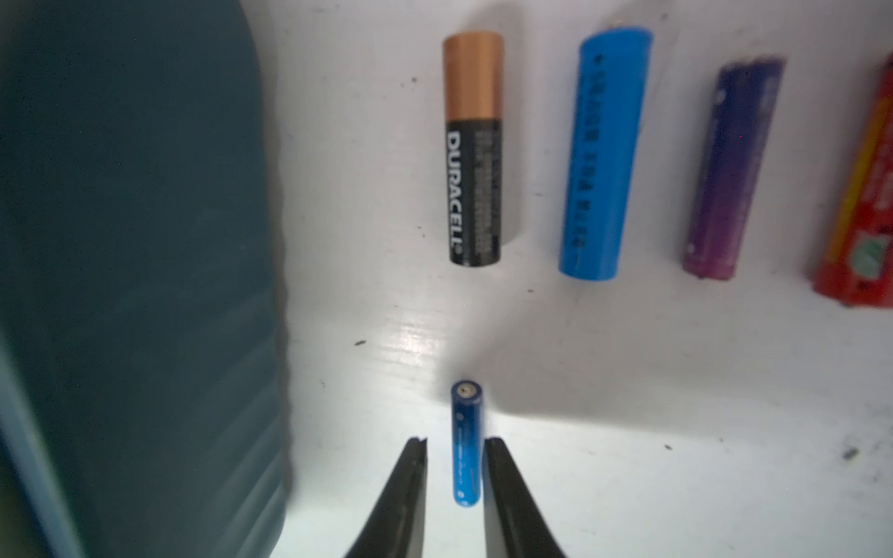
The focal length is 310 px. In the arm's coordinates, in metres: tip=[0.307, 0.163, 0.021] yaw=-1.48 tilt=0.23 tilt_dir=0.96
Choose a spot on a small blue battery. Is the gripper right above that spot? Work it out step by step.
Small blue battery: at (466, 445)
Spot straight below the gripper: (448, 456)
Offset right in the image ≈ 0.005 m
Offset up in the image ≈ 0.005 m
Image right, in the arm's axes = (cos(yaw), sin(yaw)) = (cos(-1.48), sin(-1.48)) = (0.091, -0.996)
Image up, in the arm's axes = (-sin(yaw), cos(yaw)) = (0.996, 0.091)
Move = offset right × image right + offset up × image up = 0.005 × (0.091, -0.996) + 0.005 × (0.996, 0.091) = (0.005, -0.005) m
Target = tip + move = (0.307, 0.163) + (0.005, -0.005) = (0.312, 0.158) m
Distance to move = √(0.005² + (-0.005)²) = 0.007 m
Lined up (within 0.02 m)? 0.007 < 0.02, so yes
